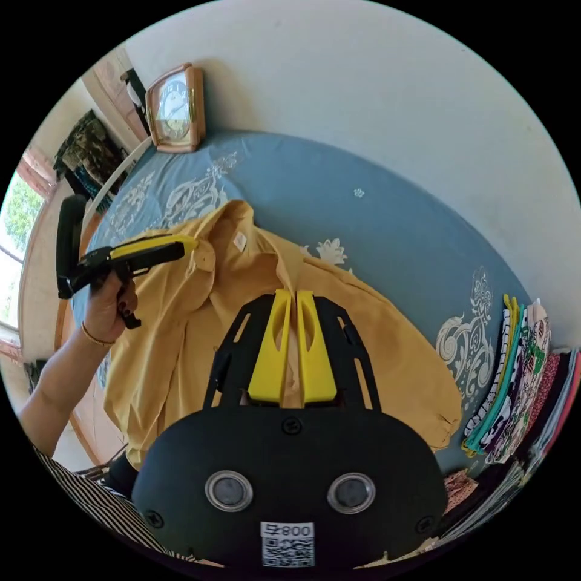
* **distance camera to the surface at (281, 415) (m):** 0.048
* **more distant: the surface at (441, 286) or the surface at (350, 160):** surface at (350, 160)
* **measured distance the surface at (393, 200) to the surface at (288, 192) (m):** 0.256
* **the surface at (350, 160) to the surface at (281, 415) dist (m):** 0.548
* **further back: the surface at (393, 200) or the surface at (206, 187):** surface at (206, 187)
